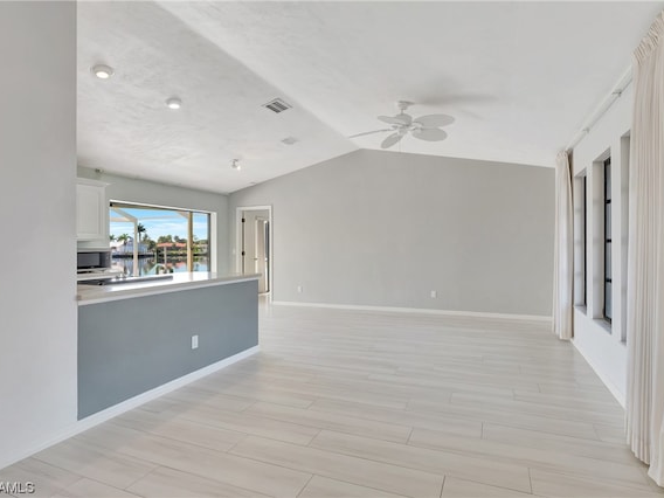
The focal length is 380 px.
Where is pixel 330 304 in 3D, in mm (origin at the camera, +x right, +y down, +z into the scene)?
(-37, 1118, 7680)

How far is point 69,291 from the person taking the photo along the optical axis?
240 centimetres

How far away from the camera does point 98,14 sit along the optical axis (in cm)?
287

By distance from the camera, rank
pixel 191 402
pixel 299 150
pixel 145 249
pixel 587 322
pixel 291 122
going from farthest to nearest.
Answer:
pixel 145 249
pixel 299 150
pixel 291 122
pixel 587 322
pixel 191 402

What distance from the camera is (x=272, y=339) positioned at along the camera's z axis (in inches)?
197

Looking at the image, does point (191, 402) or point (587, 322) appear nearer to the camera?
point (191, 402)

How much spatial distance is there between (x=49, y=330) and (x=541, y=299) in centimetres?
651

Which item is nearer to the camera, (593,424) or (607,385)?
(593,424)

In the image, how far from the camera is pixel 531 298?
632 cm

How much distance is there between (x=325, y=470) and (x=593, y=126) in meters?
3.97

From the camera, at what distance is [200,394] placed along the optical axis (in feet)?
10.3

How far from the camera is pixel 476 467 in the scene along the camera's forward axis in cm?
208

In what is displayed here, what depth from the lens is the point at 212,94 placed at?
430 cm

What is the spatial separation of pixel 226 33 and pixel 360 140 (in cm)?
376

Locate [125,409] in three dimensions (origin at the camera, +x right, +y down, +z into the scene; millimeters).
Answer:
(-1514, 1179, 2792)

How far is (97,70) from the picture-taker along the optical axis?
3481 mm

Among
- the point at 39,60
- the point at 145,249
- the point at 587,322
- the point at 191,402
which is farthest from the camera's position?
the point at 145,249

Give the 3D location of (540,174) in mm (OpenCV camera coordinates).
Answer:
(3393, -1208, 6214)

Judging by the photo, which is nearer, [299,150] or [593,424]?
[593,424]

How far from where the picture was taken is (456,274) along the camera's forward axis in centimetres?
675

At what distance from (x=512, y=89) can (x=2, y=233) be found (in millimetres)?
3786

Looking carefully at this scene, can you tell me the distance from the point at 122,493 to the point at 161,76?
11.6 ft

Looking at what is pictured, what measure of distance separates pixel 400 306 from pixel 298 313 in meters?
1.90
